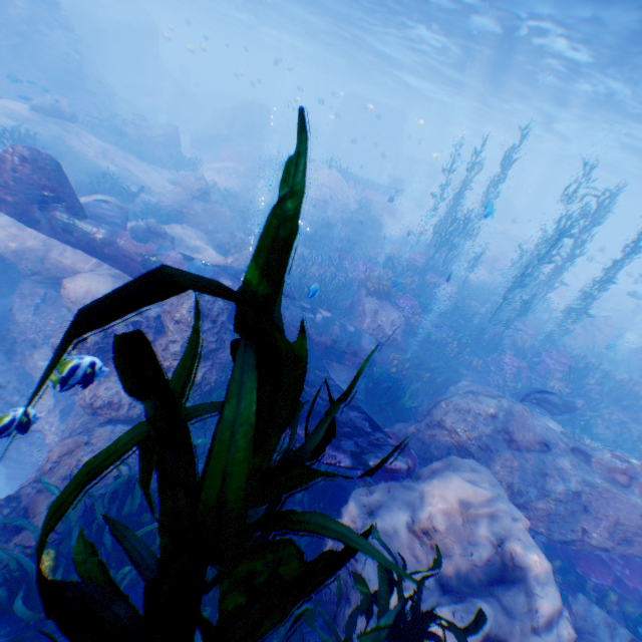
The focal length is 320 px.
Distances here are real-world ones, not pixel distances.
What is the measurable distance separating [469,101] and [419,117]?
30324 millimetres

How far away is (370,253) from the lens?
58.4ft

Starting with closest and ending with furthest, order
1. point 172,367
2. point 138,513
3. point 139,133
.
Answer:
1. point 138,513
2. point 172,367
3. point 139,133

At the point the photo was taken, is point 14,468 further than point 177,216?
No

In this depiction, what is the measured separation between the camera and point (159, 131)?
21875 mm

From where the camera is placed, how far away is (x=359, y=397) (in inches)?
368

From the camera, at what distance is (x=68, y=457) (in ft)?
18.7

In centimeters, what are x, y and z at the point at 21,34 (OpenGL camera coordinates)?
(-1669, 1596, -1789)

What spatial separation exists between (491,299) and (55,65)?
29.5 metres

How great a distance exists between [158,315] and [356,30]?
92.8 ft

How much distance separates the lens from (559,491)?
6867 mm

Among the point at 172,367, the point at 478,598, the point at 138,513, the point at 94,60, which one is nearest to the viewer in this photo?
the point at 478,598

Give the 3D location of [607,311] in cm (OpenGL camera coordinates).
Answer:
(2730, 91, -3059)

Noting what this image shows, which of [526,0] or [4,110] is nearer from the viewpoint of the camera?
[526,0]

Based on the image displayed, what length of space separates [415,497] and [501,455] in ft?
10.1

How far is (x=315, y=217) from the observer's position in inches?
866

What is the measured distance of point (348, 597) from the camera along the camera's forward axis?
4.76m

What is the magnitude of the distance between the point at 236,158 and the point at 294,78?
207 feet

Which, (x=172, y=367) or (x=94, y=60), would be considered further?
(x=94, y=60)

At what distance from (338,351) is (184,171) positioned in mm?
19293

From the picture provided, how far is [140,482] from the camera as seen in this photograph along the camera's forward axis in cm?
60

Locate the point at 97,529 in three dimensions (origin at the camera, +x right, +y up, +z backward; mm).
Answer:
(-3213, -2996, -4621)

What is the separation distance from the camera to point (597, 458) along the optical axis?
7492 millimetres
